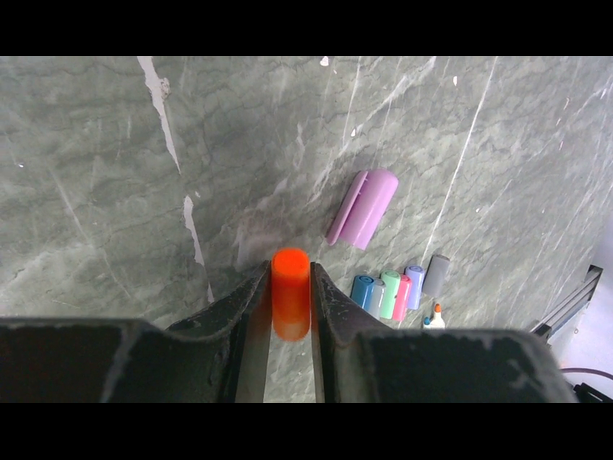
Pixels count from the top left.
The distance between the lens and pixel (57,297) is 10.7 centimetres.
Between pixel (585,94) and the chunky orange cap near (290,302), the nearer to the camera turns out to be the chunky orange cap near (290,302).
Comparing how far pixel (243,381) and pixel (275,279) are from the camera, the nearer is pixel (243,381).
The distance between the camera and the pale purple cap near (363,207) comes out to 14.9 centimetres.
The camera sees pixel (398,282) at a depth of 19.9 centimetres.
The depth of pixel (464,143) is 20.5 centimetres.
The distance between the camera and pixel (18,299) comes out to 10.1 centimetres.
